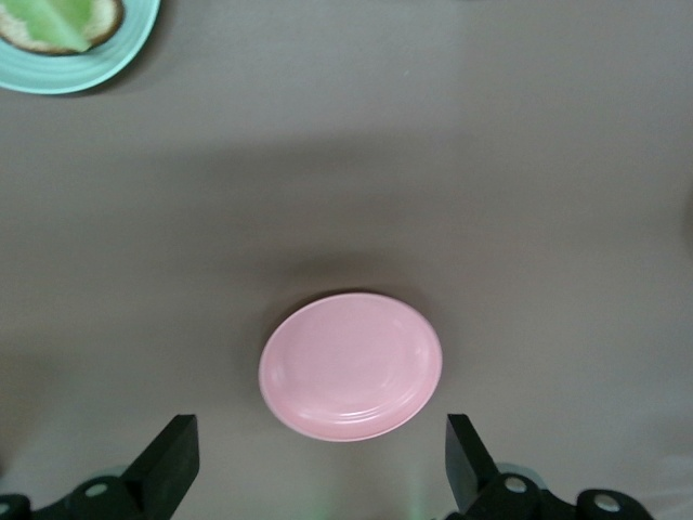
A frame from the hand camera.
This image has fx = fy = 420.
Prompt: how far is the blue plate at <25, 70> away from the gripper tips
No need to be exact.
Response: 35 centimeters.

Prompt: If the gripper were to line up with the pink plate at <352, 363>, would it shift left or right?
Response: Right.

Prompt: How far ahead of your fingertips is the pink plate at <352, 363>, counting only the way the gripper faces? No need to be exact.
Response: 31 centimeters.

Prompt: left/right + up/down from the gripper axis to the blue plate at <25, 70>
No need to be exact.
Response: It's 24 centimeters to the left and 20 centimeters up in the gripper's frame.

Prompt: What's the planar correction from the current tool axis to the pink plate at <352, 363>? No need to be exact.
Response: Right 1 centimeter and down 8 centimeters.

